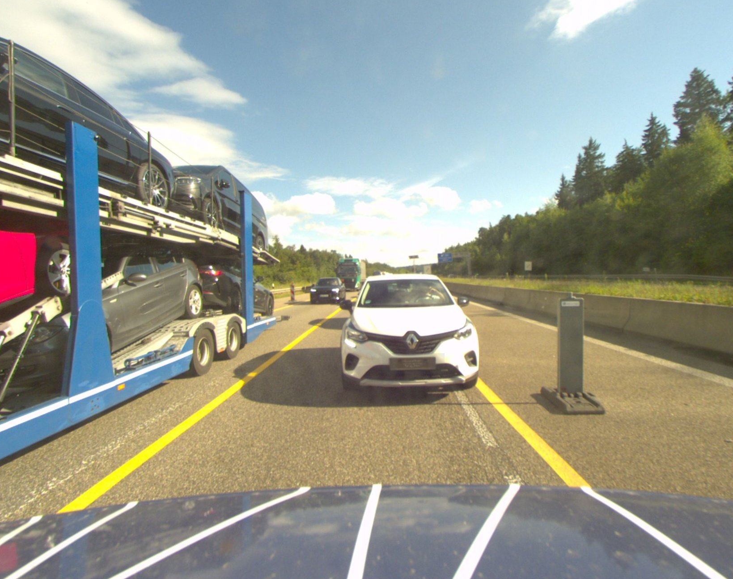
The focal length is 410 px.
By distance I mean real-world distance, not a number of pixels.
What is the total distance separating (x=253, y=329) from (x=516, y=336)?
6546 mm

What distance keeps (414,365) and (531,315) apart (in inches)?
471

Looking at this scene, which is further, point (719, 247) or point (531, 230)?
point (531, 230)

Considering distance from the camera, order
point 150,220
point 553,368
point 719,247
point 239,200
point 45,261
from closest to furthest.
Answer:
point 45,261 → point 150,220 → point 553,368 → point 239,200 → point 719,247

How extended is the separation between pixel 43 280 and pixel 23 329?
0.72m

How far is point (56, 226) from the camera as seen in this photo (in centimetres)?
409

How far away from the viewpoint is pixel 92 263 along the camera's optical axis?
4277mm

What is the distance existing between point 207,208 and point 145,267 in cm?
199

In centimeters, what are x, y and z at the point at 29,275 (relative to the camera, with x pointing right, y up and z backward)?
(-330, 14, -410)

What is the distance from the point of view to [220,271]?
8.93 metres

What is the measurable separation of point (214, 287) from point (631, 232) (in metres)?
52.2

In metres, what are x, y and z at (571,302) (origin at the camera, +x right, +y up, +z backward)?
(6.56, -0.39, -12.80)

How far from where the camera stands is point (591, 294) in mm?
11762

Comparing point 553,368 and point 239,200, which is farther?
point 239,200

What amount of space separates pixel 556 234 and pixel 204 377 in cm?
6473

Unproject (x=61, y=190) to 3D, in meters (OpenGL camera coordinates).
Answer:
(-2.90, 0.94, -3.95)

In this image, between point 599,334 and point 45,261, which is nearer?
point 45,261

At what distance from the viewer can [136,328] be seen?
5616mm

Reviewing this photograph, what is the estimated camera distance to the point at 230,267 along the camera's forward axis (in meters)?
9.84

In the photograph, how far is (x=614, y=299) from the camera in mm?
10644

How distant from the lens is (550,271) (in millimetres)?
69480

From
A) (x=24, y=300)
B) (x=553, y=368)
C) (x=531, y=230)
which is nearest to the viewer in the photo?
(x=24, y=300)

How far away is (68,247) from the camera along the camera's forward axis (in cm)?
445
